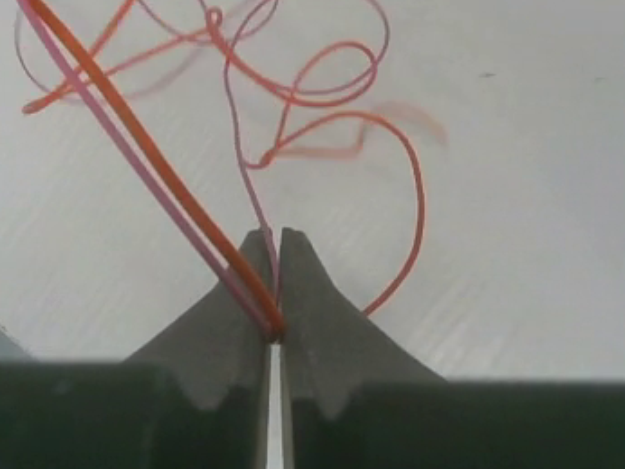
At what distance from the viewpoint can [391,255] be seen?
1.036 feet

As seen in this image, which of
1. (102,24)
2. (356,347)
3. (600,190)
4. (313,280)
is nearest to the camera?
(356,347)

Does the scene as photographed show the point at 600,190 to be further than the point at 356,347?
Yes

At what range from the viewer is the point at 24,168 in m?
0.33

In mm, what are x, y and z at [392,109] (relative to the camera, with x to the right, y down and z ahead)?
(37, -58, 324)

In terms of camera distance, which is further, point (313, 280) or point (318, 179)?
point (318, 179)

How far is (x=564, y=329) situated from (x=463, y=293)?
4.4cm

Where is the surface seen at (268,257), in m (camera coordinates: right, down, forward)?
(-0.008, 0.004, 0.130)

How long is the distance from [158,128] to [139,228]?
1.89 inches

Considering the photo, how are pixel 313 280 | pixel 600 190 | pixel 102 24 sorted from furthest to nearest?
pixel 102 24 → pixel 600 190 → pixel 313 280

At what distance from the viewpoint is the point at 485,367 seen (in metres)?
0.31

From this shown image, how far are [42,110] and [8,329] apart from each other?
0.346 feet

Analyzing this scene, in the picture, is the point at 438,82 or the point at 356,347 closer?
the point at 356,347

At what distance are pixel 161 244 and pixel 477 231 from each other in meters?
0.14

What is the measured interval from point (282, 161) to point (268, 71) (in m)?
0.04

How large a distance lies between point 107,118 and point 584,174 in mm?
221

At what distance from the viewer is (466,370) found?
30.7cm

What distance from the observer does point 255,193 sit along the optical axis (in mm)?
324

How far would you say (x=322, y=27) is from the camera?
331mm

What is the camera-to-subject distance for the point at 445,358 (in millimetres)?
309

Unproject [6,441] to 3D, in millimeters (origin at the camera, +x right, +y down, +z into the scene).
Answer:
(-14, 9, 32)

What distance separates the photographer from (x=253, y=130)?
327 millimetres

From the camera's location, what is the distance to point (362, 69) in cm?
32.8
